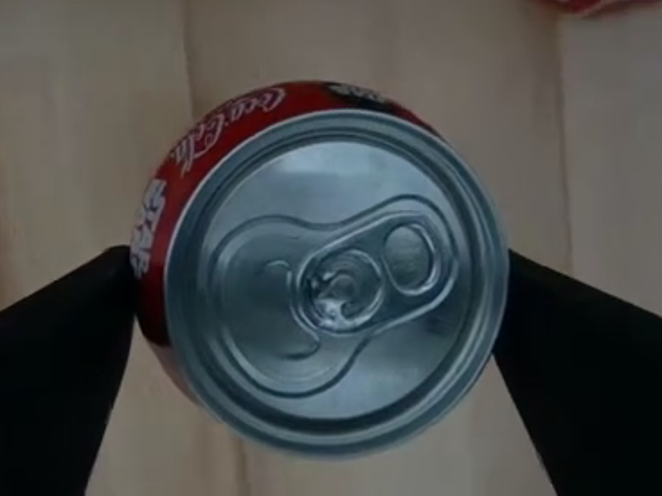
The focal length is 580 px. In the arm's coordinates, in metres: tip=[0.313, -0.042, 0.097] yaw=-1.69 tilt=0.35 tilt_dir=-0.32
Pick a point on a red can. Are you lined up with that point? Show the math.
Red can: at (330, 272)
Where the gripper would land: (313, 279)
Offset right in the image ≈ 0.001 m
Offset up in the image ≈ 0.004 m
Image right, in the arm's axes = (cos(yaw), sin(yaw)) = (cos(-1.69), sin(-1.69)) = (-0.119, -0.993)
Image up, in the arm's axes = (-sin(yaw), cos(yaw)) = (0.993, -0.119)
Move = offset right * image right + offset up * image up = 0.001 * (-0.119, -0.993) + 0.004 * (0.993, -0.119) = (0.004, -0.001) m
New position = tip + move = (0.313, -0.042) + (0.004, -0.001) = (0.317, -0.043) m
Distance to move = sqrt(0.004^2 + (-0.001)^2) = 0.004 m
Lined up (within 0.02 m)? 0.004 < 0.02, so yes
